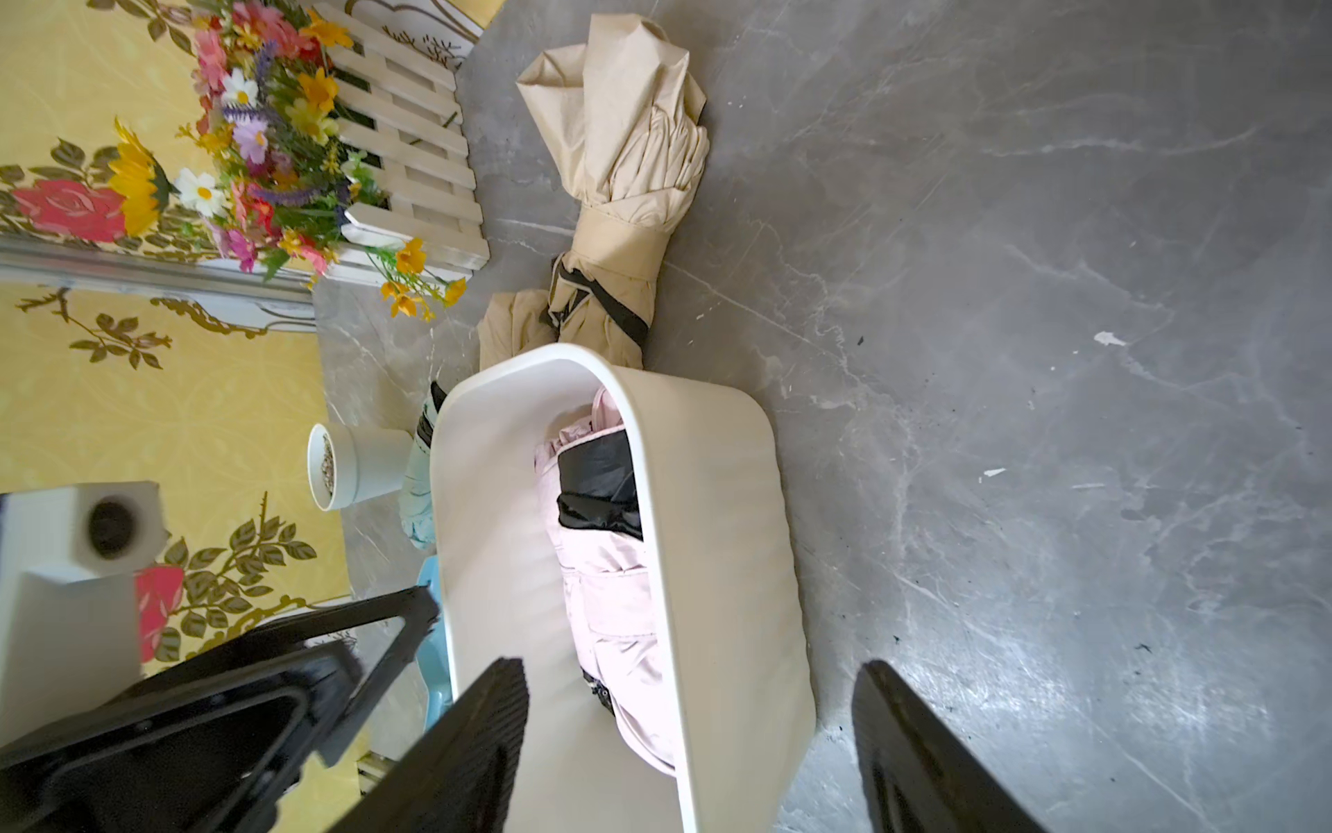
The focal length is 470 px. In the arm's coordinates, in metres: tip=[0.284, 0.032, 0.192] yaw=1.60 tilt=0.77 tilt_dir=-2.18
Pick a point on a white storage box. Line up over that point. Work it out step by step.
White storage box: at (700, 432)
Spot straight below the gripper: (907, 515)
Gap right in the image ≈ -0.064 m
Gap up in the image ≈ 0.041 m
Image right, in the arm's axes = (cos(yaw), sin(yaw)) = (cos(1.60), sin(1.60)) = (-0.029, 1.000)
Image up, in the arm's axes = (-sin(yaw), cos(yaw)) = (-1.000, -0.029)
Move = gap right * image right + gap up * image up = -0.064 * (-0.029, 1.000) + 0.041 * (-1.000, -0.029) = (-0.039, -0.065) m
Goal = tip + move = (0.284, 0.032) + (-0.039, -0.065) = (0.245, -0.033) m
Length of the move = sqrt((-0.039)^2 + (-0.065)^2) = 0.076 m
Lined up before the move (within 0.02 m)? 0.076 >= 0.02, so no
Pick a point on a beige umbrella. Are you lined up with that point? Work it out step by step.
Beige umbrella: at (612, 96)
Spot straight below the gripper: (907, 515)
Gap right in the image ≈ -0.130 m
Gap up in the image ≈ 0.205 m
Image right, in the arm's axes = (cos(yaw), sin(yaw)) = (cos(1.60), sin(1.60)) = (-0.029, 1.000)
Image up, in the arm's axes = (-sin(yaw), cos(yaw)) = (-1.000, -0.029)
Move = gap right * image right + gap up * image up = -0.130 * (-0.029, 1.000) + 0.205 * (-1.000, -0.029) = (-0.201, -0.136) m
Goal = tip + move = (0.284, 0.032) + (-0.201, -0.136) = (0.083, -0.104) m
Length of the move = sqrt((-0.201)^2 + (-0.136)^2) = 0.243 m
Lined up (within 0.02 m)? 0.243 >= 0.02, so no
